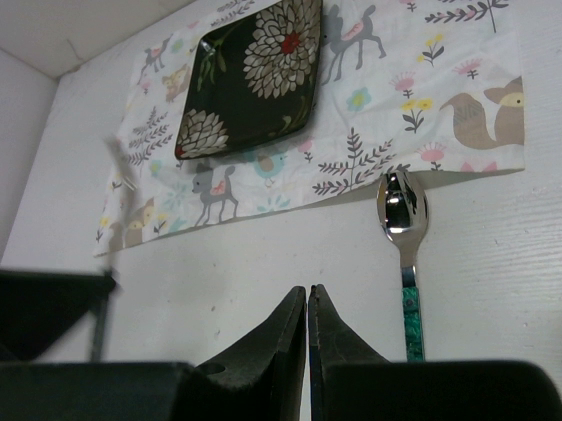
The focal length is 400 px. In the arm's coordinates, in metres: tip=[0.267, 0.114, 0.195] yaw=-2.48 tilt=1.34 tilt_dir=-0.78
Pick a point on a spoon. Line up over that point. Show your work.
Spoon: at (403, 210)
Spot straight below the gripper: (436, 355)
Error right in the image ≈ -0.004 m
Error up in the image ≈ 0.107 m
Image right, in the arm's axes = (cos(yaw), sin(yaw)) = (cos(-2.48), sin(-2.48)) = (-0.789, -0.614)
Image up, in the arm's axes = (-sin(yaw), cos(yaw)) = (0.614, -0.789)
Move = error right · image right + error up · image up = -0.004 · (-0.789, -0.614) + 0.107 · (0.614, -0.789) = (0.069, -0.082) m
Target = tip + move = (0.267, 0.114) + (0.069, -0.082) = (0.336, 0.032) m
Length of the move = √(0.069² + (-0.082)²) = 0.107 m
Lined up before moving (within 0.02 m)? 0.107 ≥ 0.02, so no
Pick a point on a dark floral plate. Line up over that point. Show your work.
Dark floral plate: at (252, 85)
Spot straight below the gripper: (436, 355)
Error right in the image ≈ -0.167 m
Error up in the image ≈ 0.323 m
Image right, in the arm's axes = (cos(yaw), sin(yaw)) = (cos(-2.48), sin(-2.48)) = (-0.789, -0.614)
Image up, in the arm's axes = (-sin(yaw), cos(yaw)) = (0.614, -0.789)
Move = error right · image right + error up · image up = -0.167 · (-0.789, -0.614) + 0.323 · (0.614, -0.789) = (0.330, -0.152) m
Target = tip + move = (0.267, 0.114) + (0.330, -0.152) = (0.597, -0.038) m
Length of the move = √(0.330² + (-0.152)²) = 0.363 m
Lined up before moving (within 0.02 m)? 0.363 ≥ 0.02, so no
